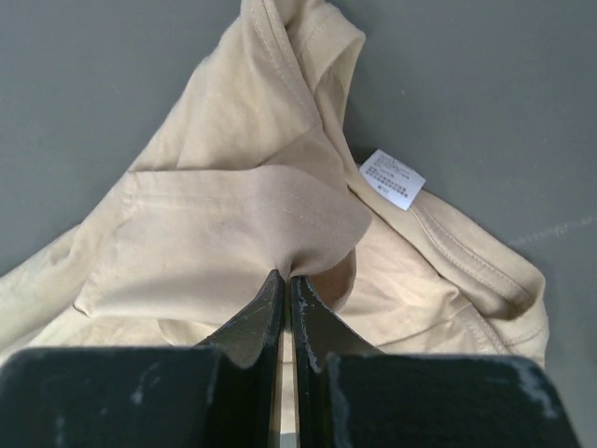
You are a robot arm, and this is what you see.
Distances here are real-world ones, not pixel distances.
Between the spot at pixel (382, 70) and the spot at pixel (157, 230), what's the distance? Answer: Straight line: 16.2 cm.
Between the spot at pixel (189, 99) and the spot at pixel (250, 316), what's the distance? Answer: Straight line: 16.5 cm.
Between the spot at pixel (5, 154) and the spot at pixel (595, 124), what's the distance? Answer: Straight line: 39.6 cm.
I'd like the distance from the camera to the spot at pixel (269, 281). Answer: Maybe 12.5 cm.
